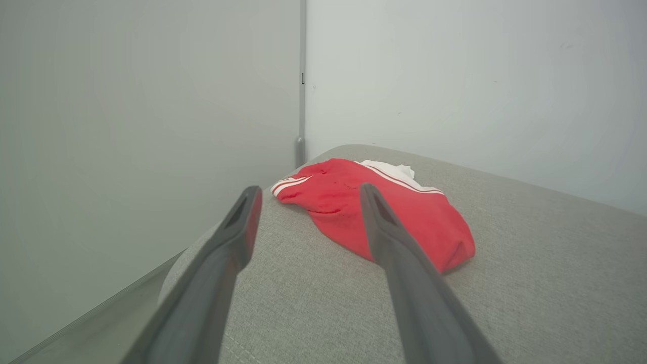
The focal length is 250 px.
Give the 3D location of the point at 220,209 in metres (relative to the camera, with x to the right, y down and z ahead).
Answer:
(-0.280, 0.097, 0.684)

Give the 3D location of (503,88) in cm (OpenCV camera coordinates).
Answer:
(43.6, -20.6, 57.8)

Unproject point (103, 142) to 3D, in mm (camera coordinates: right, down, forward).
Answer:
(-384, -55, 423)

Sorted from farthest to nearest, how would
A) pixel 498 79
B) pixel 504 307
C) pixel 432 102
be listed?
1. pixel 432 102
2. pixel 498 79
3. pixel 504 307

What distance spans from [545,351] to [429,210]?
0.15 metres

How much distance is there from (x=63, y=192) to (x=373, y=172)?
19.82 inches

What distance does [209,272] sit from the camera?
6.6cm

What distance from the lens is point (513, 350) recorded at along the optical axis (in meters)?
0.20

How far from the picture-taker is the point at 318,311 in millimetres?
234

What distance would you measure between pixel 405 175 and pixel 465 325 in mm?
326

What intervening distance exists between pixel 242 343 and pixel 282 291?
0.183 feet

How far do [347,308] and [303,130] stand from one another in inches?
29.89

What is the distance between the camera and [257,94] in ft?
2.30

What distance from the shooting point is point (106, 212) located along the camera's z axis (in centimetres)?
45.1

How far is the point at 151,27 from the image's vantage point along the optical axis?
17.45 inches

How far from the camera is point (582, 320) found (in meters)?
0.21

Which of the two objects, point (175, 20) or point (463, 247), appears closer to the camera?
point (463, 247)

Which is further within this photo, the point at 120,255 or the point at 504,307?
the point at 120,255

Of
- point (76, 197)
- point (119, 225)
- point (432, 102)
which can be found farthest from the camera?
point (432, 102)

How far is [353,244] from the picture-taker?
0.918 feet

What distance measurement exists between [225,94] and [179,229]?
13.74 inches

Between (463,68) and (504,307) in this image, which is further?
(463,68)

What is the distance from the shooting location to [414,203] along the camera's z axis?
0.29m
